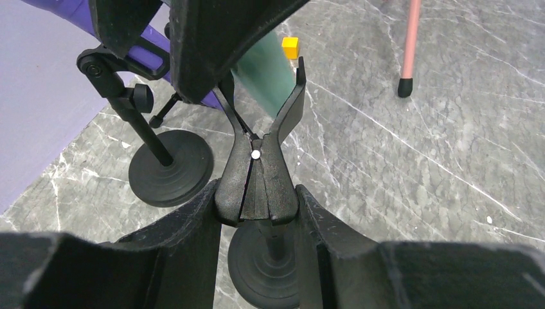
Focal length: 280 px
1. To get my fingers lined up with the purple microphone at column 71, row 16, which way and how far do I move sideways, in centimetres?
Probably 13.4cm to the left.
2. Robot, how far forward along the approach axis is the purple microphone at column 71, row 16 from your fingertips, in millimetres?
I'd say 113mm.
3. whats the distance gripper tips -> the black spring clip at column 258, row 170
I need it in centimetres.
Something like 3.0cm.
